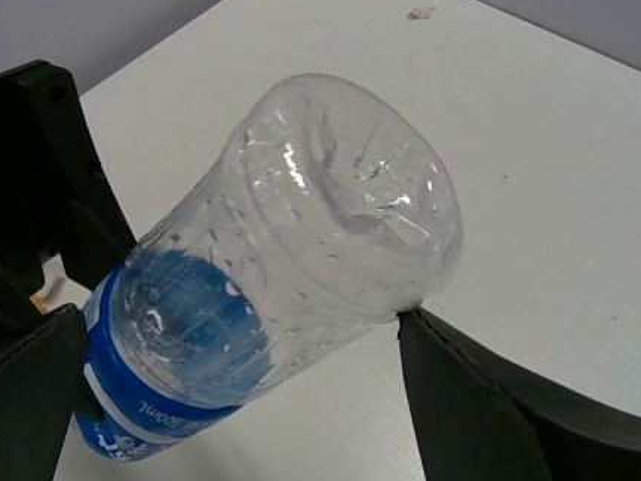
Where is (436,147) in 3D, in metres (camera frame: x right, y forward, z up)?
(0.109, 0.563, 0.087)

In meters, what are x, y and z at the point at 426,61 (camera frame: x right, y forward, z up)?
(0.112, 0.637, 0.191)

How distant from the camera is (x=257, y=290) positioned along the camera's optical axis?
143 millimetres

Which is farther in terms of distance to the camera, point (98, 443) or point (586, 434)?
point (98, 443)

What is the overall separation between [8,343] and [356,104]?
97 millimetres

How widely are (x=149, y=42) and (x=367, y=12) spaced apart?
12.66 inches

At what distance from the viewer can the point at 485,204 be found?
514 millimetres

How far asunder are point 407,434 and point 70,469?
0.898ft

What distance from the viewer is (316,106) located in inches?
5.45

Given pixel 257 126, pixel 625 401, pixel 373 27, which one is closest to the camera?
pixel 257 126

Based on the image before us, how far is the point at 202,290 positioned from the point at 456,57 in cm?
54.9

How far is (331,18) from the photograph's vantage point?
72.6 centimetres

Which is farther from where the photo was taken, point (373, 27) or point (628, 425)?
point (373, 27)

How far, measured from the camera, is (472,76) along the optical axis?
0.606m

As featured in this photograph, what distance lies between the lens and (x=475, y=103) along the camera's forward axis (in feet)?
1.920

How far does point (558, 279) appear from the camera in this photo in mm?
457

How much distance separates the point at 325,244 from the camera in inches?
5.16

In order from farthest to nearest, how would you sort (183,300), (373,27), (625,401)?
(373,27) > (625,401) > (183,300)

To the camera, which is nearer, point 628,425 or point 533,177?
point 628,425

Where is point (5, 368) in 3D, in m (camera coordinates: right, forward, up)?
(-0.057, 0.099, -0.023)

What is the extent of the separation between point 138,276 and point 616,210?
42.4 centimetres

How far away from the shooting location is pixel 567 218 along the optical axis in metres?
0.486

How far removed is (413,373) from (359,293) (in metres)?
0.023
